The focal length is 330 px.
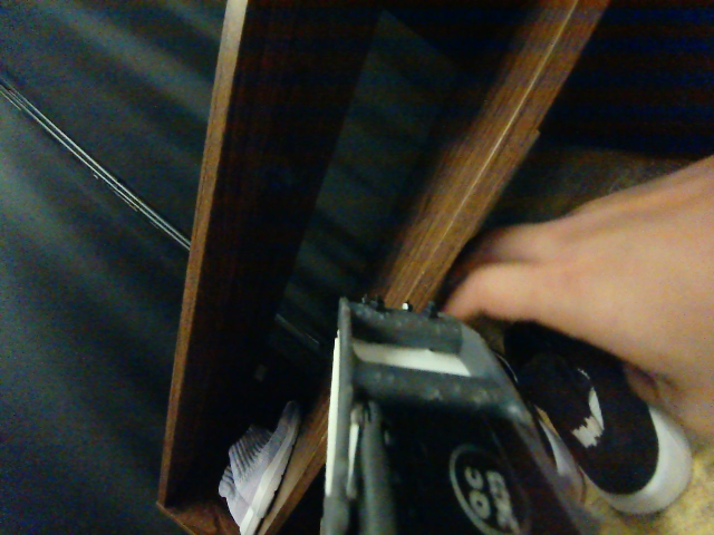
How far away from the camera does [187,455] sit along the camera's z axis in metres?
0.30

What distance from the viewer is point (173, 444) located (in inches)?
11.06
